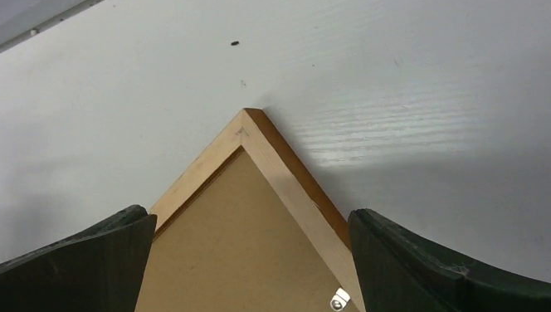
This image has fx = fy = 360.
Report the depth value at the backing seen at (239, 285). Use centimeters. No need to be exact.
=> 23
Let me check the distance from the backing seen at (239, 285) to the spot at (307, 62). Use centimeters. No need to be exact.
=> 14
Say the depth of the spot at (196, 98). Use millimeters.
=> 244
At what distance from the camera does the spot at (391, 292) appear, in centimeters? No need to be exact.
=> 10
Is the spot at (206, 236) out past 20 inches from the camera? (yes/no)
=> no
